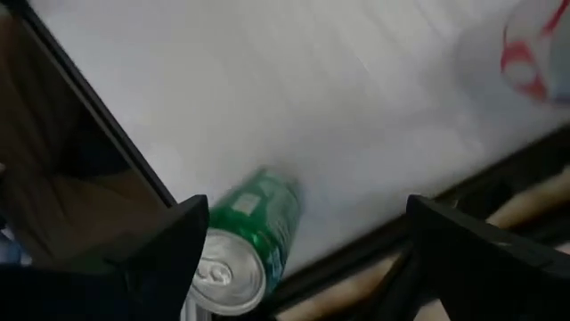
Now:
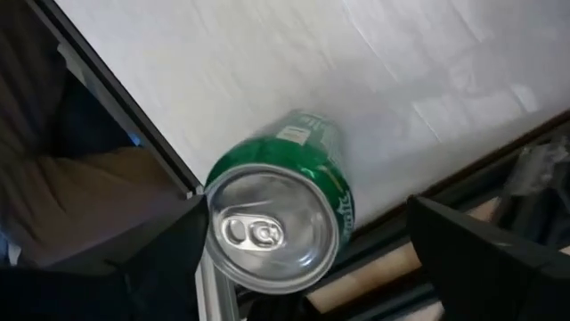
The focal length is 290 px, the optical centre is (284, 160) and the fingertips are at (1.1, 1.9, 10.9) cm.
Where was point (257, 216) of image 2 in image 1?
[215, 262]
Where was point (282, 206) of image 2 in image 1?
[231, 257]
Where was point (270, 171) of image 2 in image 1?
[225, 235]
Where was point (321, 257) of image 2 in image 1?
[255, 292]
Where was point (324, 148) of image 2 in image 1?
[265, 214]
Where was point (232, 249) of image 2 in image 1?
[199, 282]
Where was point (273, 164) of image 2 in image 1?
[227, 230]
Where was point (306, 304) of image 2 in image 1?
out of view
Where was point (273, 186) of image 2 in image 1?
[226, 244]
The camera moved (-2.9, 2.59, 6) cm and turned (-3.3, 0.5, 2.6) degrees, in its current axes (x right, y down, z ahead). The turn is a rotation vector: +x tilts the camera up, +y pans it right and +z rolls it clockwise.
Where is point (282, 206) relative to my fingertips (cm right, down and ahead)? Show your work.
Same point in image 1: (231, 257)
Lens distortion: small
With the camera's turn undone = (231, 257) rotated by (3.3, -0.5, -2.6) degrees = (233, 241)
Shift in x = 233 − 282 = -49 px
Pixels from centre = 233 − 284 = -51 px
Depth = (focal length × move right − pixels from centre × move ahead) ÷ shift = (290 × (-2.9) − (-51) × 6) ÷ (-49) = (-841 − (-306)) ÷ (-49) = -535 ÷ (-49) = 10.9 cm
Right of the camera = (x − centre x) × depth ÷ focal length = (282 − 284) × 10.9 ÷ 290 = -0.1 cm
Down from the camera = (y − centre y) × depth ÷ focal length = (206 − 160) × 10.9 ÷ 290 = 1.7 cm
From the fingertips = (right, down, depth) − fingertips = (-0.1, 1.7, 10.9) − (1.1, 1.9, 10.9) = (-1.2, -0.2, 0.0) cm
Between the fingers? yes
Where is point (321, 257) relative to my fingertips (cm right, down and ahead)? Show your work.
Same point in image 1: (255, 292)
Lens distortion: small
With the camera's turn undone = (255, 292) rotated by (3.3, -0.5, -2.6) degrees = (259, 274)
Shift in x = 259 − 321 = -62 px
Pixels from centre = 259 − 284 = -25 px
Depth = (focal length × move right − pixels from centre × move ahead) ÷ shift = (290 × (-2.9) − (-25) × 6) ÷ (-62) = (-841 − (-150)) ÷ (-62) = -691 ÷ (-62) = 11.1 cm
Right of the camera = (x − centre x) × depth ÷ focal length = (321 − 284) × 11.1 ÷ 290 = 1.4 cm
Down from the camera = (y − centre y) × depth ÷ focal length = (257 − 160) × 11.1 ÷ 290 = 3.7 cm
From the fingertips = (right, down, depth) − fingertips = (1.4, 3.7, 11.1) − (1.1, 1.9, 10.9) = (0.3, 1.8, 0.2) cm
Between the fingers? no
